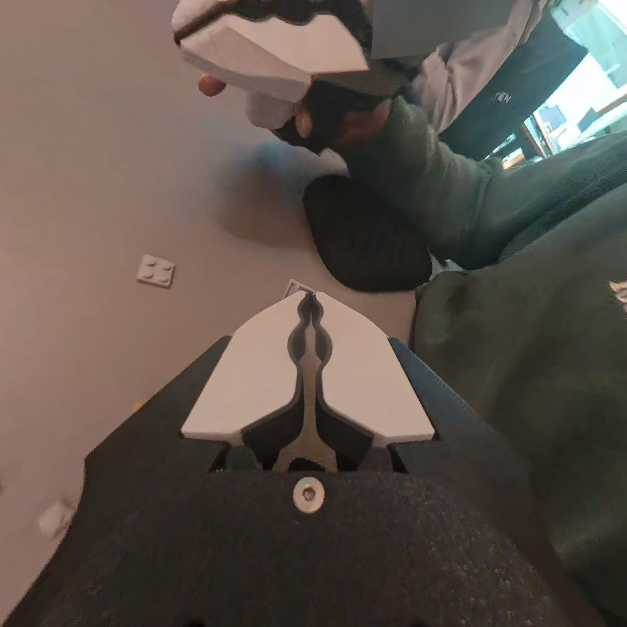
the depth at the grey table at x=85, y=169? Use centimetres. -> roughly 15.1 centimetres
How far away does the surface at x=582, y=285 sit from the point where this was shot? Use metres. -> roughly 0.207 metres
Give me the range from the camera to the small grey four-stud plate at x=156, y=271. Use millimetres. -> roughly 154 millimetres
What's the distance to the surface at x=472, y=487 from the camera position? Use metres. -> roughly 0.054 metres
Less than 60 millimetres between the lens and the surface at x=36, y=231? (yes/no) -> no
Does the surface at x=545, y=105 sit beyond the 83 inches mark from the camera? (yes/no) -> yes
